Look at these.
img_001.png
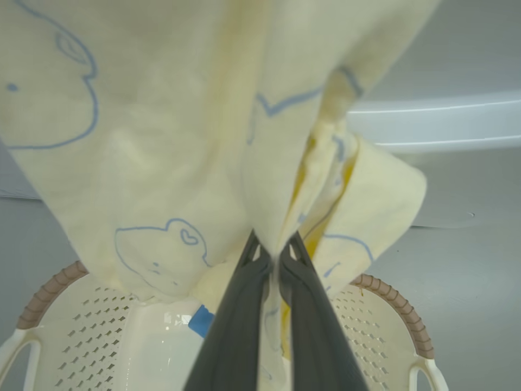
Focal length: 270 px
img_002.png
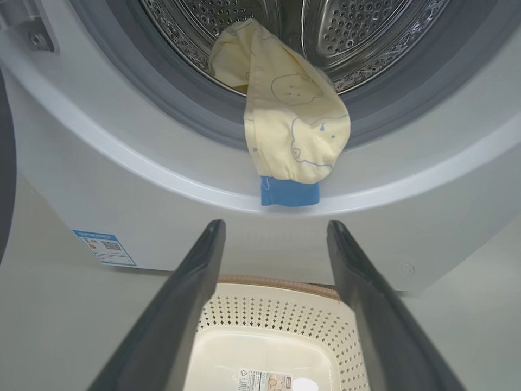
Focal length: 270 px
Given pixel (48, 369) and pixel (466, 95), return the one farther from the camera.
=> Pixel (48, 369)
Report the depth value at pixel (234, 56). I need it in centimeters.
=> Approximately 36.8 cm
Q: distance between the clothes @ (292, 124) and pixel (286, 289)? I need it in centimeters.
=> Approximately 21.8 cm
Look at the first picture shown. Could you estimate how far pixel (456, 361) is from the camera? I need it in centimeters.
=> Approximately 36.0 cm
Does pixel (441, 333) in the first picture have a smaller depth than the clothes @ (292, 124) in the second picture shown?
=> No
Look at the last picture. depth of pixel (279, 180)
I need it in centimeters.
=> Approximately 27.1 cm
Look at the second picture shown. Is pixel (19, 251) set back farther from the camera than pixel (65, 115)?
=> Yes
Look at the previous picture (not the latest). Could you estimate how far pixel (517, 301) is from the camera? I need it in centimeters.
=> Approximately 39.9 cm
